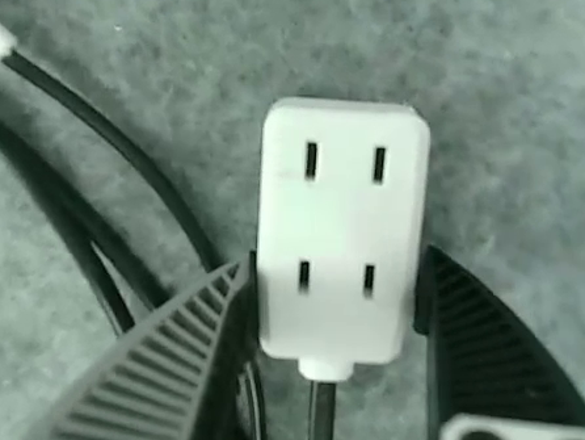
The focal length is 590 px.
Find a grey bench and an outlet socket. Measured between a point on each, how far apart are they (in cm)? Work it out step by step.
Grey bench: at (563, 12), depth ~ 11.5 cm
Outlet socket: at (341, 237), depth ~ 10.7 cm
Gap across the image ~ 6.0 cm
Depth gap = 11.5 - 10.7 = 0.8 cm
Straight-line distance = sqrt(gap across the image**2 + depth gap**2) = sqrt(6.0**2 + 0.8**2) = 6.1 cm
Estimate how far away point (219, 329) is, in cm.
9.9
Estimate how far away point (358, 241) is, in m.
0.107
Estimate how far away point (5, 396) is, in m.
0.135
